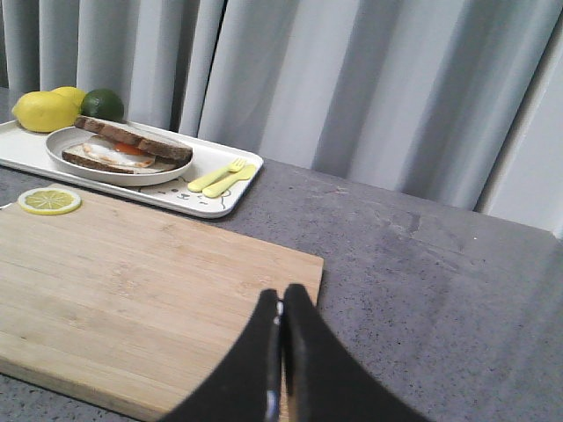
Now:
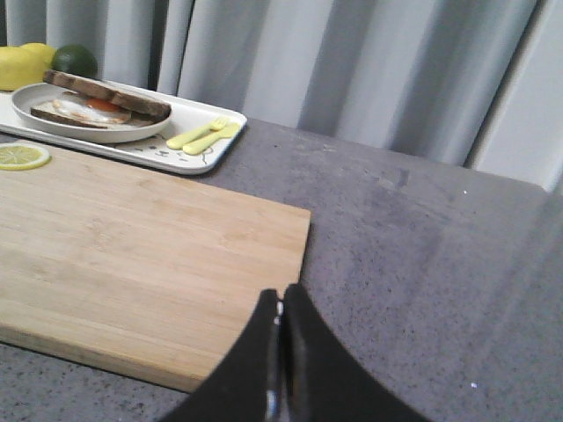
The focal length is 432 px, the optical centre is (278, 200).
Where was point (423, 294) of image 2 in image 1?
[431, 346]
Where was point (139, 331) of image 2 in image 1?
[163, 381]
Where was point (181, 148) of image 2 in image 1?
[201, 190]
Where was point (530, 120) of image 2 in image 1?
[540, 169]
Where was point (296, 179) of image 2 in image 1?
[309, 223]
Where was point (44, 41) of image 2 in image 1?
[74, 85]
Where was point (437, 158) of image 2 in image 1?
[448, 202]
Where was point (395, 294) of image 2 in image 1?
[404, 347]
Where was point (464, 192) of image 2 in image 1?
[475, 238]
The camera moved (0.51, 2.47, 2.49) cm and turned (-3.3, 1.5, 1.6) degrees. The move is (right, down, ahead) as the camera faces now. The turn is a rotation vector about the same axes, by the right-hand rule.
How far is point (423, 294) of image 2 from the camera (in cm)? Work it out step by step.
In image 1: (431, 346)
Lens distortion: small
Without the rotation = (431, 346) rotated by (3.3, -1.5, -1.6) degrees = (419, 314)
Shift in y = 314 - 294 = 20 px
Pixels from centre = 314 - 200 = 114 px
Depth = (focal length * move down - pixels from centre * move ahead) / shift = (432 * 2.47 - 114 * 2.49) / 20 = (1067.04 - 283.86) / 20 = 783.18 / 20 = 39.2 cm
